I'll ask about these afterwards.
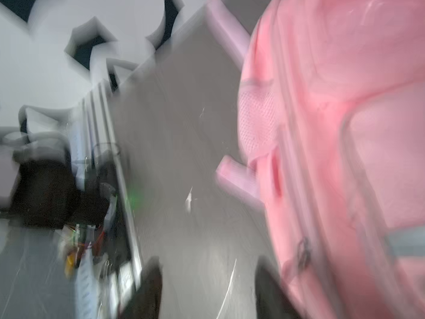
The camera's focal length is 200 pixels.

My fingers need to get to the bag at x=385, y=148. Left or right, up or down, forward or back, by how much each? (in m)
right: 0.095 / up: 0.044 / forward: 0.035
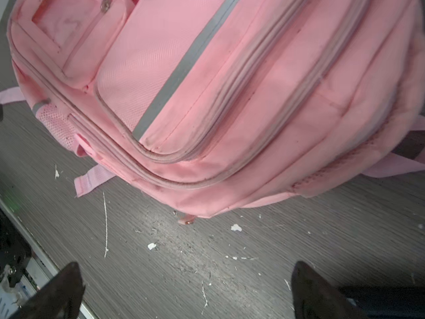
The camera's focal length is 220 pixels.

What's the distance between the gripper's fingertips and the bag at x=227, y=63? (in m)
0.119
